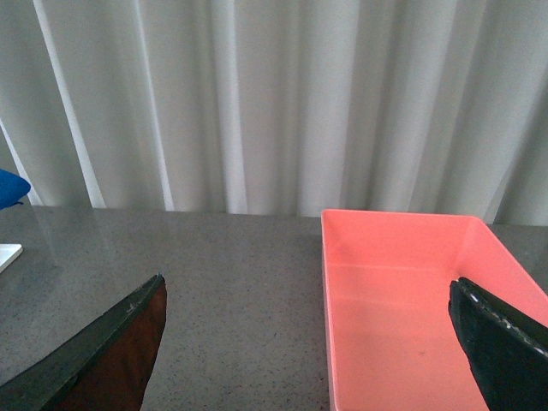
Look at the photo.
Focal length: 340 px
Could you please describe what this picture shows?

An empty coral-pink bin stands on a speckled grey surface in front of a pale curtain, with two dark gripper fingers reaching in from the lower corners and part of a blue object at the left edge.

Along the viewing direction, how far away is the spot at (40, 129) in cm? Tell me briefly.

69.0 cm.

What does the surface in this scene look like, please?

It is a flat, dark grey surface with fine speckles.

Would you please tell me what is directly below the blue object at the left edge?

A white object, only partly in view, is below it.

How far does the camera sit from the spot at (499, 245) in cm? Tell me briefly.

The depth is 45.4 cm.

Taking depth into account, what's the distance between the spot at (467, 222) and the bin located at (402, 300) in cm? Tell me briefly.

~15.6 cm

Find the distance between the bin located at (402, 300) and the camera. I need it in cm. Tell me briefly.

Roughly 50.3 cm.

